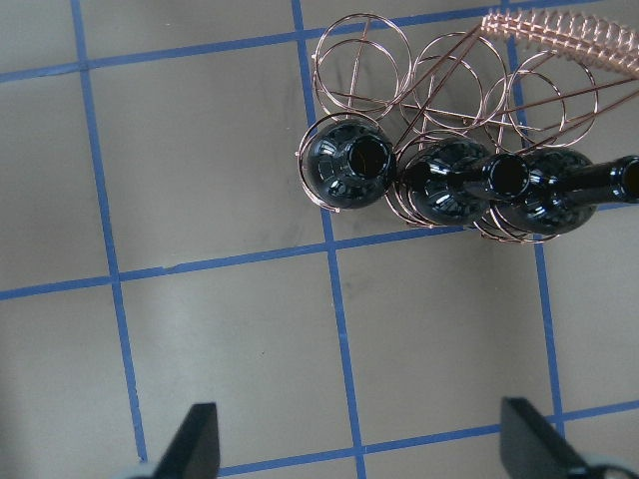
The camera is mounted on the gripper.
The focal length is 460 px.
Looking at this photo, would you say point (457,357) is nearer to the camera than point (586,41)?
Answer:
no
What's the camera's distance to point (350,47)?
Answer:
51.7 centimetres
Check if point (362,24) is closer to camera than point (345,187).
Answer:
no
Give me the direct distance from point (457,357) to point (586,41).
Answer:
40.3 centimetres
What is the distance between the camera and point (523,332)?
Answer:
53.3 centimetres
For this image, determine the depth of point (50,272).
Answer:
51.4 centimetres
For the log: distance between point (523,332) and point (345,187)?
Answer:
31.0 centimetres
